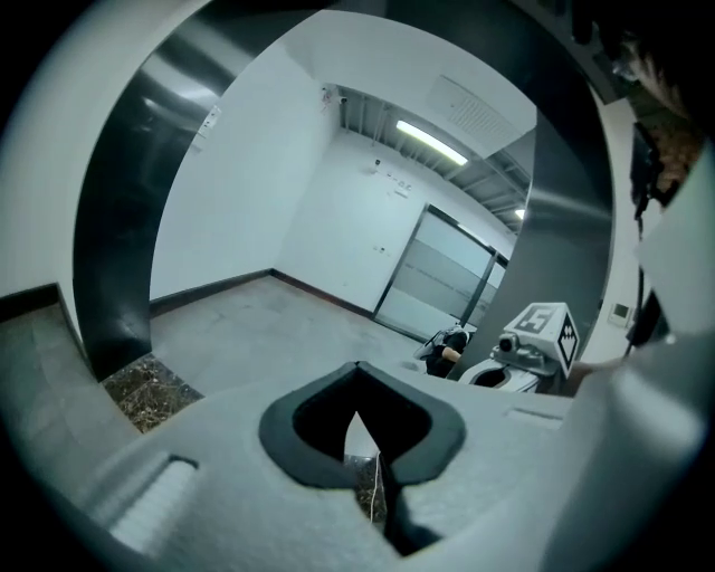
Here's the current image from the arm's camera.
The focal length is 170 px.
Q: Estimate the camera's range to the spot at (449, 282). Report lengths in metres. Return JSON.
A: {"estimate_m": 3.435}
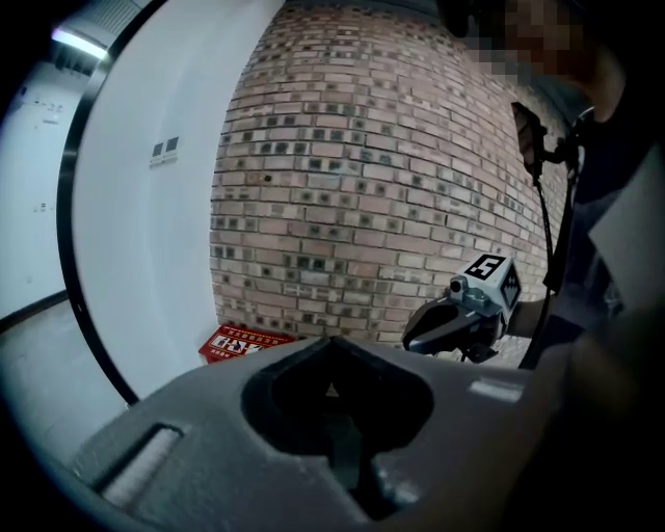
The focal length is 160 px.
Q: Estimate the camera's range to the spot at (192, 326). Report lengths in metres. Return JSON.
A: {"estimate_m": 0.507}
